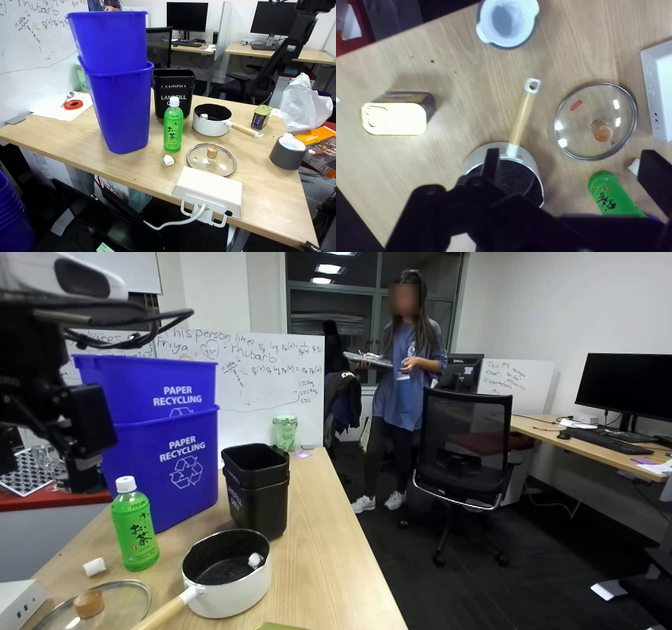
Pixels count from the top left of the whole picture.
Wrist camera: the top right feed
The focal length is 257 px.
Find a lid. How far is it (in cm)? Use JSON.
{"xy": [591, 114], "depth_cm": 52.3}
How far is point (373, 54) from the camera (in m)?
0.460
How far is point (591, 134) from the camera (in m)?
0.540
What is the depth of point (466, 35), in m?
0.457
